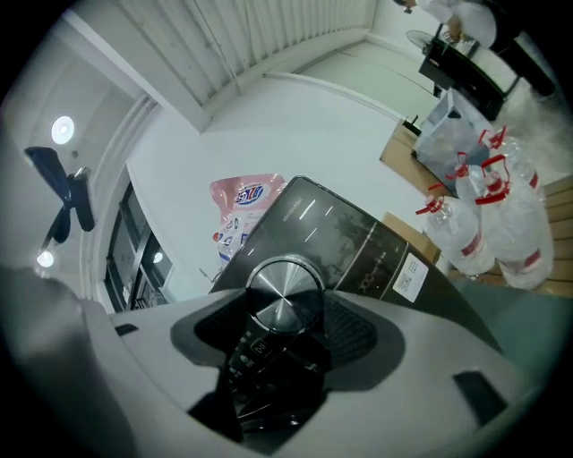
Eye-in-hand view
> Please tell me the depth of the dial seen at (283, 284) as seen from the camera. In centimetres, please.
approx. 9.1 centimetres
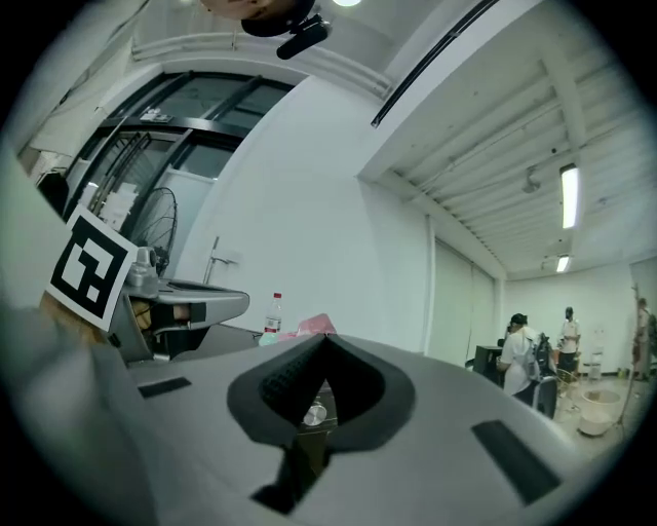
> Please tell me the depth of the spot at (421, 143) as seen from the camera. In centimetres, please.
approx. 118.2 centimetres
